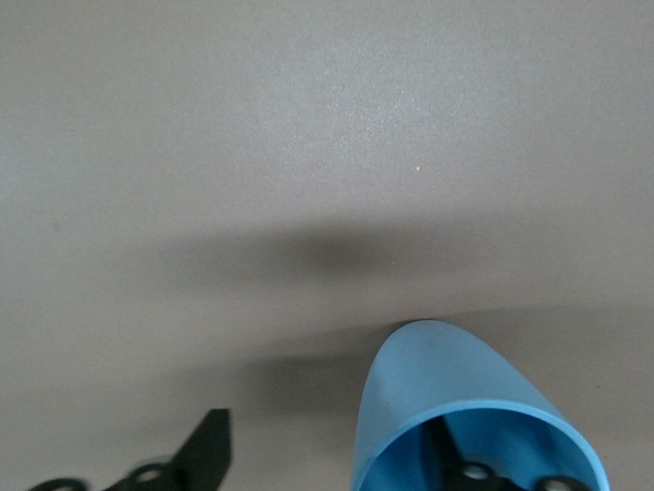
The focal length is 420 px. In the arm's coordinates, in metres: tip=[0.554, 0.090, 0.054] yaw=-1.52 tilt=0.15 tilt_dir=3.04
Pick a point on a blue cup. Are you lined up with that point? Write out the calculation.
Blue cup: at (433, 370)
Where the gripper would land: (334, 355)
Gap right in the picture ≈ 0.039 m
Gap up in the picture ≈ 0.028 m (measured parallel to the ground, though from here the point appears below the landing spot)
Picture right, in the arm's axes = (cos(yaw), sin(yaw)) = (cos(-1.52), sin(-1.52)) = (0.051, -0.999)
Picture up, in the arm's axes = (-sin(yaw), cos(yaw)) = (0.999, 0.051)
Move = gap right × picture right + gap up × picture up = 0.039 × (0.051, -0.999) + 0.028 × (0.999, 0.051) = (0.030, -0.038) m
Goal = tip + move = (0.554, 0.090) + (0.030, -0.038) = (0.584, 0.052) m
Length of the move = √(0.030² + (-0.038)²) = 0.048 m
Lined up (within 0.02 m)? 0.048 ≥ 0.02, so no
